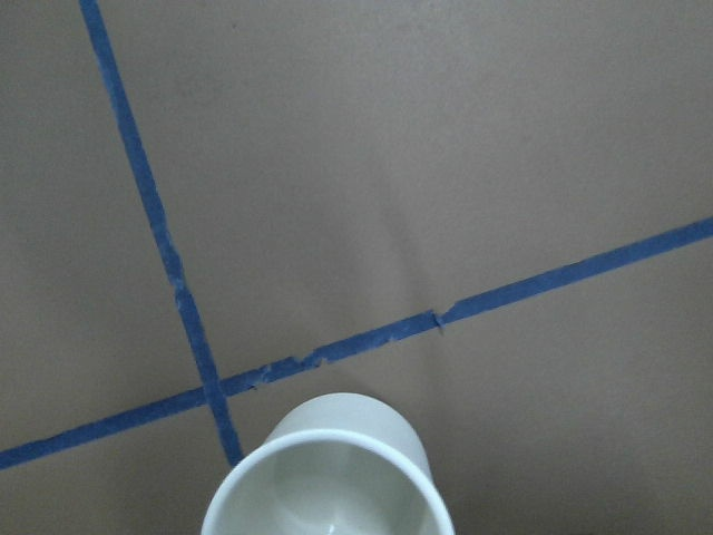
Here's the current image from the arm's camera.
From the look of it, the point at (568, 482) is 0.27 metres from the camera.
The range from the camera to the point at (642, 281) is 0.27 metres.
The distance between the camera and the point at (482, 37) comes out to 0.27 metres.
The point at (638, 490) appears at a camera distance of 0.26 metres.
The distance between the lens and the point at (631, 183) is 0.27 metres.
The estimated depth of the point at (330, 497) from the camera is 0.26 metres.
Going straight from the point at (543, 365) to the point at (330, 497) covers 0.13 metres.
